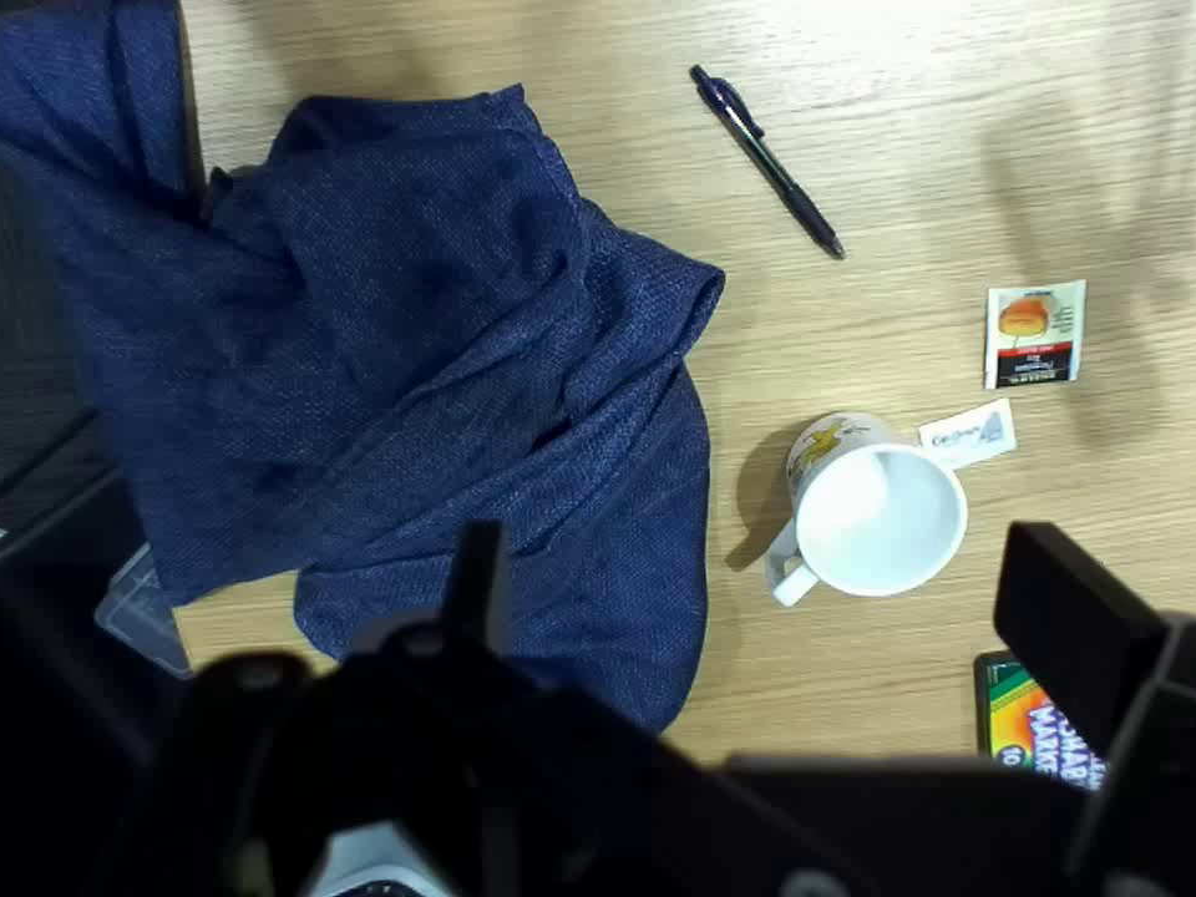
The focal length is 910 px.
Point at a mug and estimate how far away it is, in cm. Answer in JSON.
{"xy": [873, 533], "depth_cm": 56.4}
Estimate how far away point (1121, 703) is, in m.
0.126
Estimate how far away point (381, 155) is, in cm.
46.9
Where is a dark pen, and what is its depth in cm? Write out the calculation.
Pixel: (718, 95)
Endpoints: (696, 65), (844, 256)
Size in pixels = sqrt((844 - 696)^2 + (256 - 65)^2) = 242 px
Physical size ≈ 14.2 cm
Distance from the camera = focal length * physical size / size in pixels = 910 * 14.2 / 242 = 53.4 cm
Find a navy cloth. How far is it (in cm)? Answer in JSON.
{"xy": [386, 340], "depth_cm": 49.8}
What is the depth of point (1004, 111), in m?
0.523
